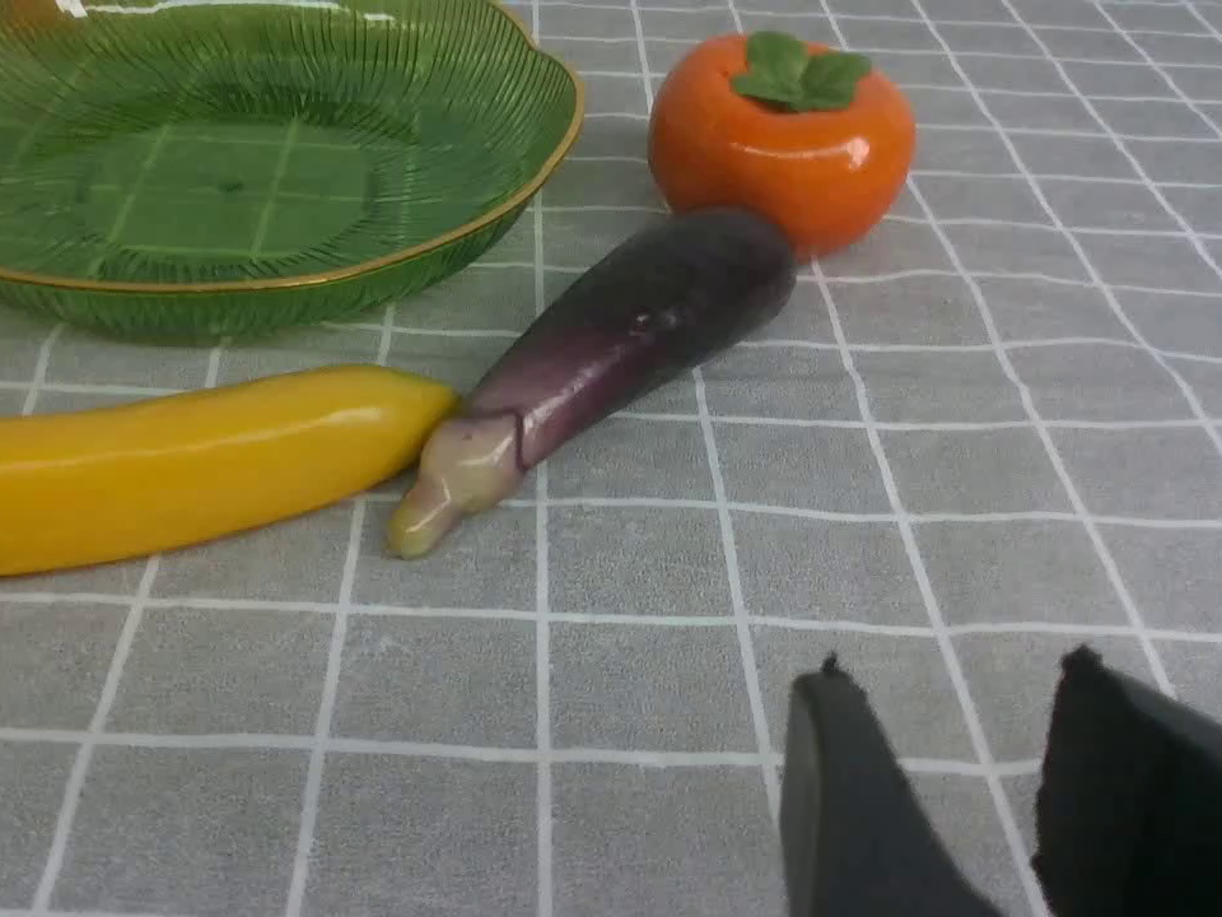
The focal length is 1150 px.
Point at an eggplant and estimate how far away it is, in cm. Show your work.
Position in the image: (621, 330)
Edge pixels: (540, 316), (606, 416)
Span in the image = √((606 - 540)² + (416 - 316)²) = 120 px
Real span ≈ 3.4 cm
Distance from the camera = focal length × real span / span in the image = 1150 × 3.4 / 120 = 32.6 cm
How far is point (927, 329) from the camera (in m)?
0.372
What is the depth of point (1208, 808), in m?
0.086
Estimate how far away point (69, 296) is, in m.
0.320
